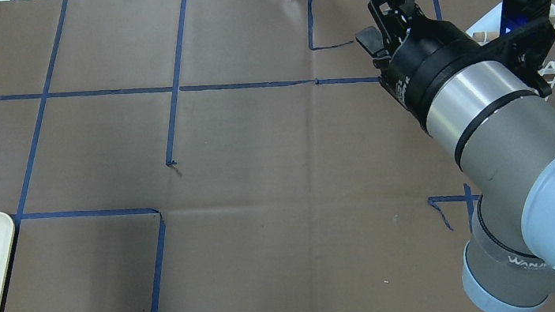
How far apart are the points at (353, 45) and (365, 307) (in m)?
0.488
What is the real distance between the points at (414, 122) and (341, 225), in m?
0.228
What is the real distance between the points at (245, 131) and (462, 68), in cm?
58.0
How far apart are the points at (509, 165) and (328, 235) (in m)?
0.507
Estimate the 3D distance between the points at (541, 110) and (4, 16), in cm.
108.9
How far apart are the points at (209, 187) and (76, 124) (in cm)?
28.2
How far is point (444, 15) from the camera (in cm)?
103.1
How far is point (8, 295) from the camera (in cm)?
84.8
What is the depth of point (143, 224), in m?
0.890
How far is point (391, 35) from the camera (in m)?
0.470
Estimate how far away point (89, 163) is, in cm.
94.0
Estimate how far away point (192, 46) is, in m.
1.033
